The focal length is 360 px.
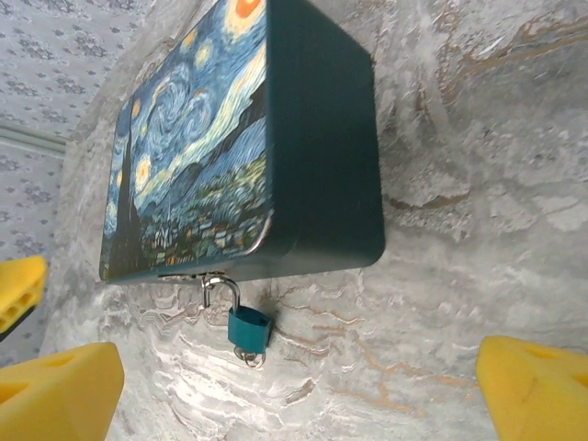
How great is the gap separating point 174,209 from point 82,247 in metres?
0.464

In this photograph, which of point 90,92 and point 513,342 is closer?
point 513,342

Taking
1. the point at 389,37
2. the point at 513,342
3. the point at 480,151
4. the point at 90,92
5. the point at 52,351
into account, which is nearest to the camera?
the point at 513,342

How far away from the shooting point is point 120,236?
0.217 metres

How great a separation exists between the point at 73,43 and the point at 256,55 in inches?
24.10

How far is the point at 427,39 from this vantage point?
0.568 feet

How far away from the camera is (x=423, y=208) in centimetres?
16.0

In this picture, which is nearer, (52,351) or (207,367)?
(207,367)

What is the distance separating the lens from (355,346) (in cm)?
17.3

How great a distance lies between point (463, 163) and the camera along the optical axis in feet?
0.495

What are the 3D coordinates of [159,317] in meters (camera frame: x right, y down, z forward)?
(-0.124, 0.088, 0.325)

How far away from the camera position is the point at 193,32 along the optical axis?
0.188m

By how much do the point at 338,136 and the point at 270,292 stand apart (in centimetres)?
11.1

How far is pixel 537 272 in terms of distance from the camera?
12.5 cm

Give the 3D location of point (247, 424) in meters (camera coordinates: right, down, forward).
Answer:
(-0.029, 0.125, 0.218)

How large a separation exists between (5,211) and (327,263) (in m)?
0.819

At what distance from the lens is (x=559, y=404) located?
66mm
